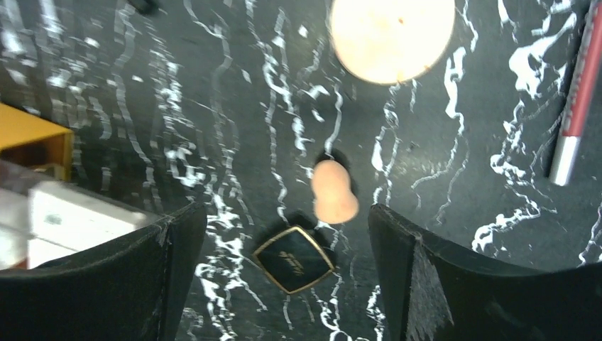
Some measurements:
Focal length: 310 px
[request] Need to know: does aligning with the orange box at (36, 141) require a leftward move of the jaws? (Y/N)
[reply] Y.
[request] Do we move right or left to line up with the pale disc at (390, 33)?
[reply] right
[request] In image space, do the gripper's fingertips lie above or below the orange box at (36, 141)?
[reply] Below.
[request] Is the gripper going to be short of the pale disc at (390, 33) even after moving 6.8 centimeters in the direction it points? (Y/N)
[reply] Y.
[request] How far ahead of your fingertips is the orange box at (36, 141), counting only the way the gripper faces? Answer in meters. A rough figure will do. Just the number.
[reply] 0.13
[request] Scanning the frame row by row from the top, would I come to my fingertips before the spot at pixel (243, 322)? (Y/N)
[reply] Y.
